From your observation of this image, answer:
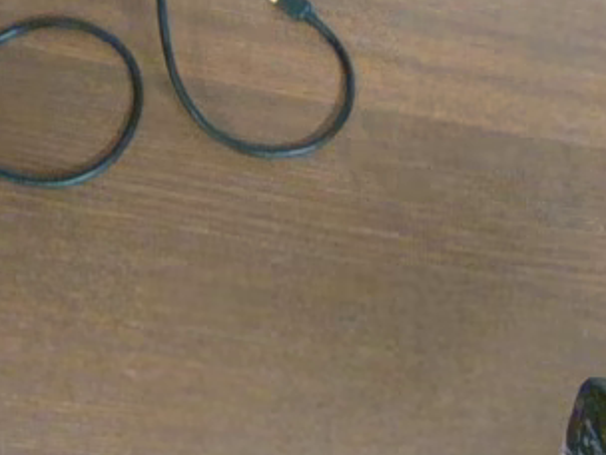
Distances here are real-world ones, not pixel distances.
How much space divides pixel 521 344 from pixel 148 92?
288 mm

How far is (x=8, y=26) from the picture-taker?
401mm

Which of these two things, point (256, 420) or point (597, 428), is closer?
point (597, 428)

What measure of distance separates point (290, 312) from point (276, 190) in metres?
0.077

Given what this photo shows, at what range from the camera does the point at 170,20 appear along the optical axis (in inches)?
16.69

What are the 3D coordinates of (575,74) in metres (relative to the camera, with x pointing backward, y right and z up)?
(-0.477, 0.199, 0.112)

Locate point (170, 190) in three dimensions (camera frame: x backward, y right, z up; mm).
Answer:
(-400, -83, 23)

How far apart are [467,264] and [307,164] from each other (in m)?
0.122

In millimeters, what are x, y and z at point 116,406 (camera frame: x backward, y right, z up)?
(-368, -106, -100)

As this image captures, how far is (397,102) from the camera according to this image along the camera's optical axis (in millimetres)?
444

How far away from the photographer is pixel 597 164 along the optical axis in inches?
18.24

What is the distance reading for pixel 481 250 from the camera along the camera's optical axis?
432 mm

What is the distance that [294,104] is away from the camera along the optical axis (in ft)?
1.406

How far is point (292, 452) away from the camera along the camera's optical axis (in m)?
0.382

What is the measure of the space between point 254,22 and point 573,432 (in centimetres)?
38.2

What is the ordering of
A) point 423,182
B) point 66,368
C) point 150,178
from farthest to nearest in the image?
point 423,182, point 150,178, point 66,368

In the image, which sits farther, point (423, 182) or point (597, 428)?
point (423, 182)

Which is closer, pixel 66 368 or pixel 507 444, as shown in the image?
pixel 66 368

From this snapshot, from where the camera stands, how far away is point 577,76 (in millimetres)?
477

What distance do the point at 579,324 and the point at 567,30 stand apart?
21.6 centimetres

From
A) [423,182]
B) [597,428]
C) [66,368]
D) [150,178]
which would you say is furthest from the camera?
[423,182]

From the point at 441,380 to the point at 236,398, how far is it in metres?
0.126

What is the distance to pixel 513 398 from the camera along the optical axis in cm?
41.5
